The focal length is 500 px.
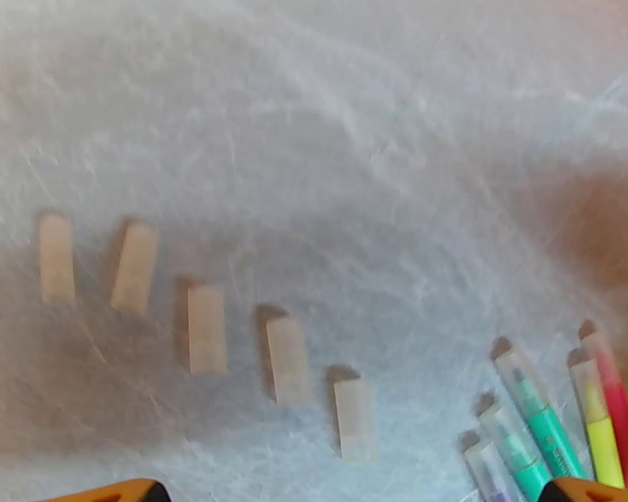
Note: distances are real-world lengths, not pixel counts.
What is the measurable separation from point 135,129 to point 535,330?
234 millimetres

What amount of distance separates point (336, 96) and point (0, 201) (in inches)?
7.36

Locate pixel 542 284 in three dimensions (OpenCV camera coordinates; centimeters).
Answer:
(12.9, 1.9, 26.1)

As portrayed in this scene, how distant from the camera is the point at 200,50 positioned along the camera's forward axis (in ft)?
0.837

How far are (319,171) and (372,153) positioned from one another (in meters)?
0.033

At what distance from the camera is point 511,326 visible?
246 millimetres

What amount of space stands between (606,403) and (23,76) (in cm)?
37.7

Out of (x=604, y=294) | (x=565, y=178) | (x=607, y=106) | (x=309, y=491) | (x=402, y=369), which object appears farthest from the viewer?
(x=607, y=106)

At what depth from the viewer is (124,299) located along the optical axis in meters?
0.201

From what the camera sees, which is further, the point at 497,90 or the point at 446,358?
the point at 497,90

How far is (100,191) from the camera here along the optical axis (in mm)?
214

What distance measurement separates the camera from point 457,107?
0.948 feet

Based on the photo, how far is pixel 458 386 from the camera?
0.227 metres

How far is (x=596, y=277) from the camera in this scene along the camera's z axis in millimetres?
275

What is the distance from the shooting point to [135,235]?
8.30 inches

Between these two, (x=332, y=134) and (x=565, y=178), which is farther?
(x=565, y=178)

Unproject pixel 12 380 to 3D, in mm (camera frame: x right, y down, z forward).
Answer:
(-129, 54, 175)

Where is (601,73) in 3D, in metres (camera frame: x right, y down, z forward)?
(0.251, -0.159, 0.360)

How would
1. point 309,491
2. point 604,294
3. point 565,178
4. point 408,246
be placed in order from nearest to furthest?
point 309,491 → point 408,246 → point 604,294 → point 565,178

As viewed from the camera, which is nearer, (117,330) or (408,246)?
(117,330)

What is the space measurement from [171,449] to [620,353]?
0.261 meters

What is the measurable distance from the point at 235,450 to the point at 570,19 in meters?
0.448

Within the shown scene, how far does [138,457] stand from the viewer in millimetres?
180
